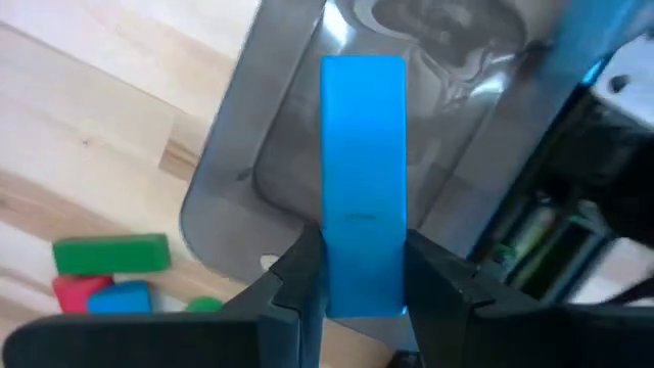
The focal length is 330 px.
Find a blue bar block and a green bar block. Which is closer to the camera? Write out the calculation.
Blue bar block: at (362, 80), depth ≈ 9.3 cm
Green bar block: at (135, 254), depth ≈ 23.1 cm
Compare the depths: 9.3 < 23.1
Closer: blue bar block
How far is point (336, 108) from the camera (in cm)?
9.4
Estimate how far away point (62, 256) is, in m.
0.23
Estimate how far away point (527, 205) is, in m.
0.20
